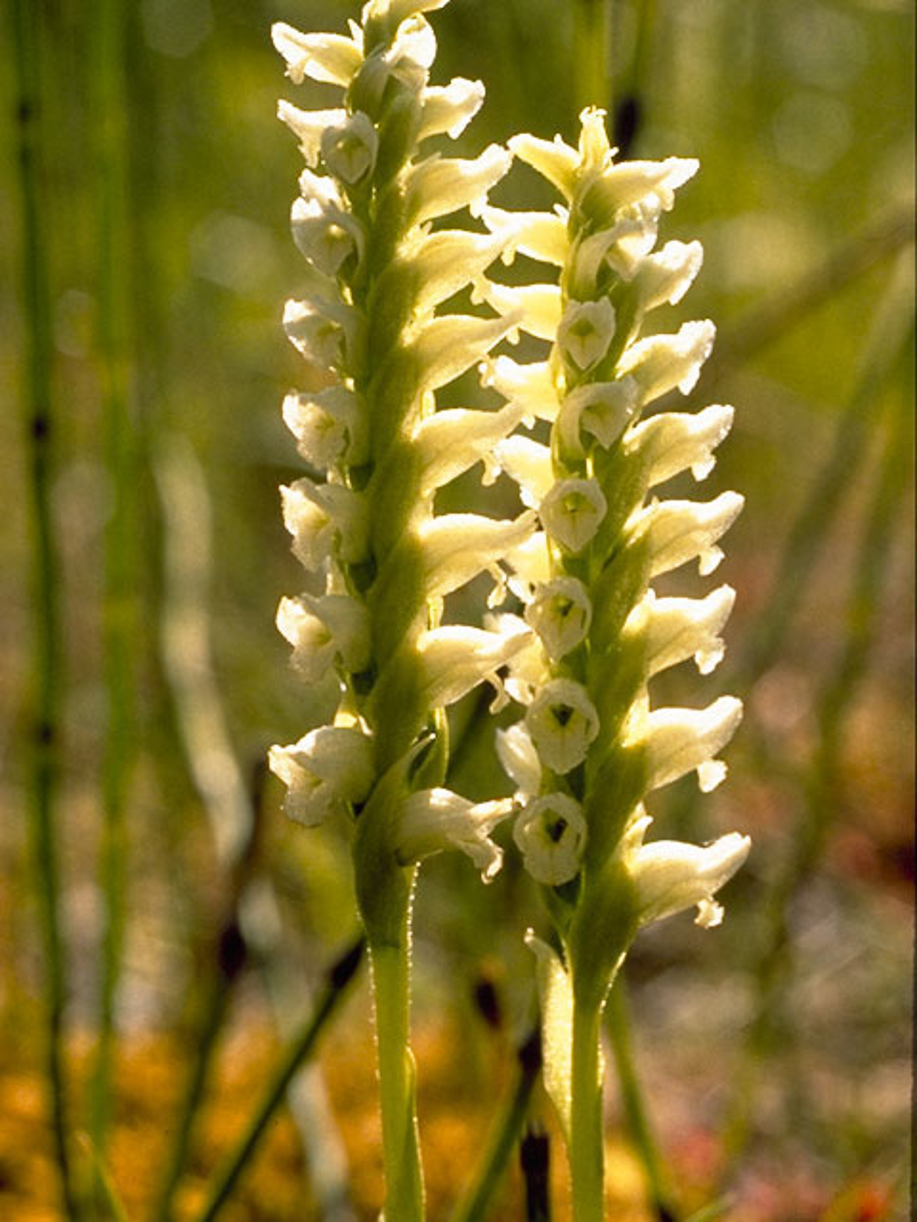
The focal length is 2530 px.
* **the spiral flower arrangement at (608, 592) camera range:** 0.21m
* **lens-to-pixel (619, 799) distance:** 0.21m
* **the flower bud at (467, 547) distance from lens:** 0.21m
